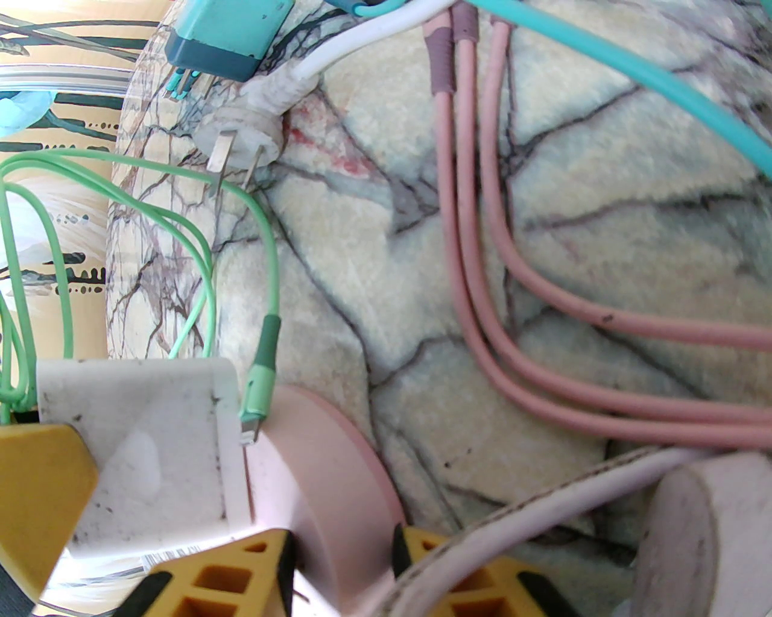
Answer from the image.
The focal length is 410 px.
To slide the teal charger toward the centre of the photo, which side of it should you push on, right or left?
left

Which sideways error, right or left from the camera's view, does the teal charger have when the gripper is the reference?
left

